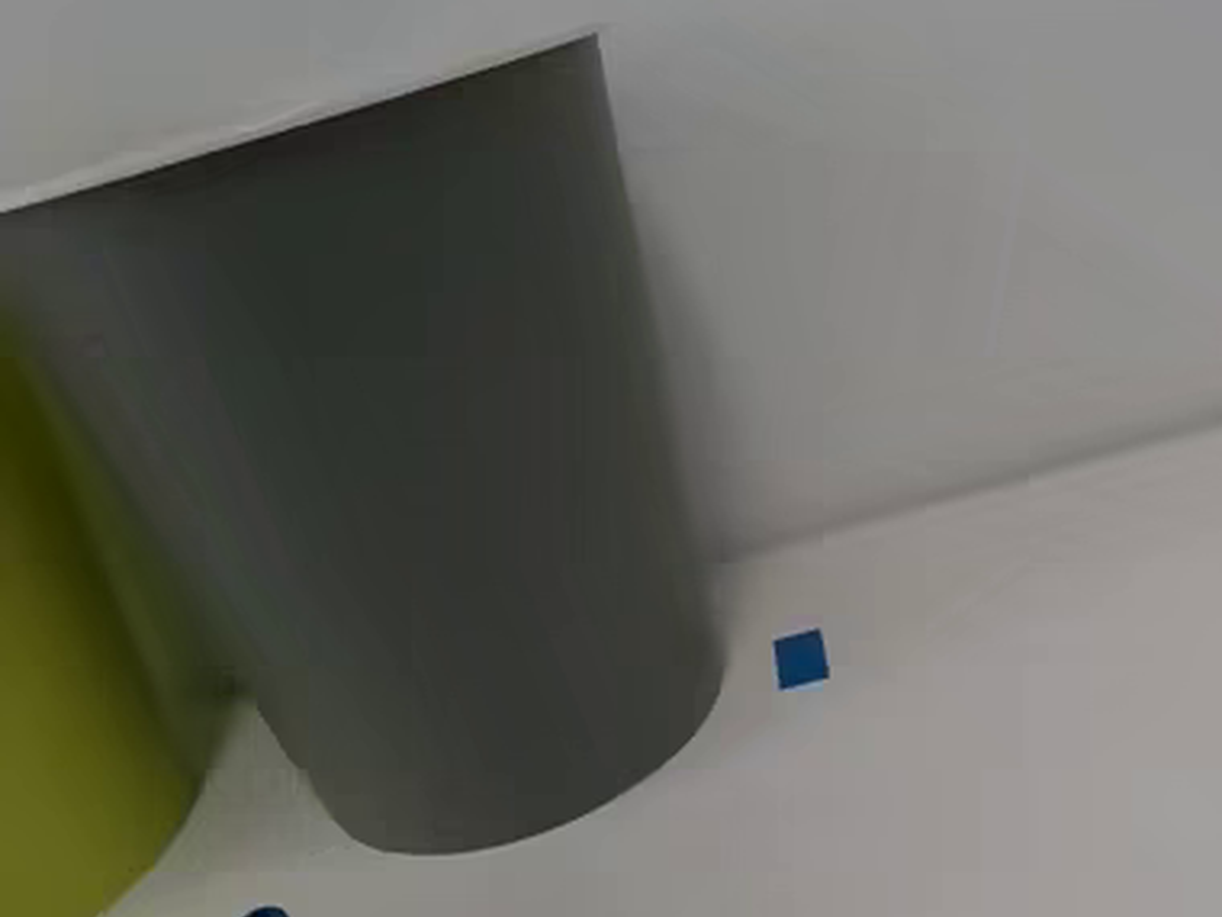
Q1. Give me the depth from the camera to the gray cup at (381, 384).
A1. 33.8 cm

